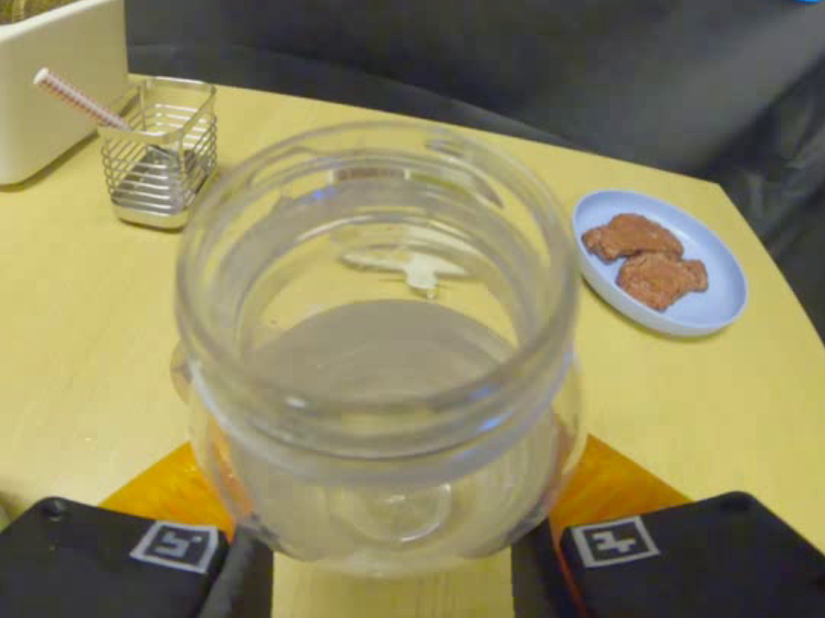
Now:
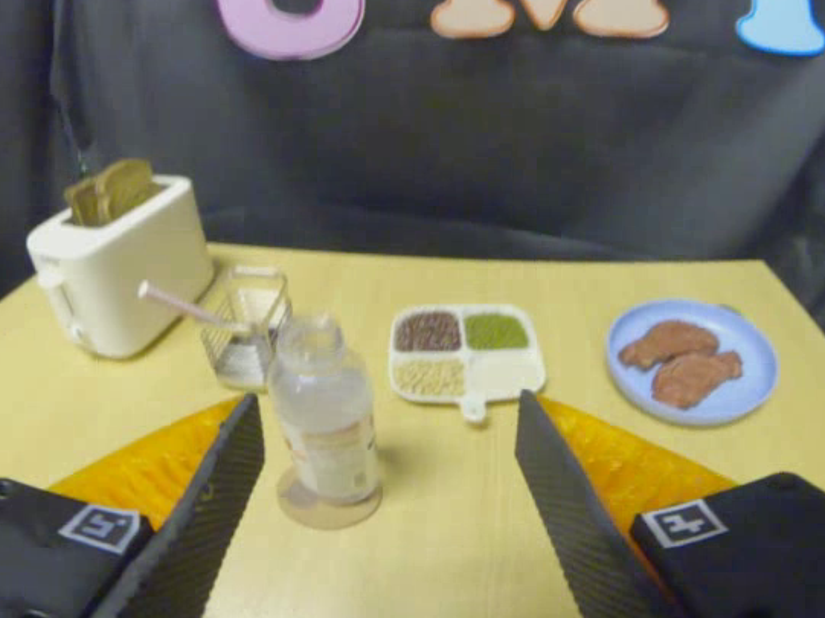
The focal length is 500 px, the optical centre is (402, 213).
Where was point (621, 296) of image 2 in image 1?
[583, 179]
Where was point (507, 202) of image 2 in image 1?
[460, 73]
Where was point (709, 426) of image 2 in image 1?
[678, 337]
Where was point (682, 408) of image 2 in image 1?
[651, 307]
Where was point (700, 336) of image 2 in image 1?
[666, 238]
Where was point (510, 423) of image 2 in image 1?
[460, 303]
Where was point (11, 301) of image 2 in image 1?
out of view
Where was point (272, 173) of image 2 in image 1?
[209, 15]
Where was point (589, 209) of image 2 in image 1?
[546, 96]
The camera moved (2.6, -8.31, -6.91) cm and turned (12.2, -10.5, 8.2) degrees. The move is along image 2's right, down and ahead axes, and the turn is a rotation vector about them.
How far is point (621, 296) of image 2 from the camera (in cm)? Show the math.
Match in image 1: (583, 179)
Lens distortion: too large to triangulate
Depth by eye ≈ 57.0 cm
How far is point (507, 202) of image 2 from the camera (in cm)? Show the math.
Match in image 1: (460, 73)
Lens distortion: too large to triangulate
Depth by eye ≈ 79.3 cm
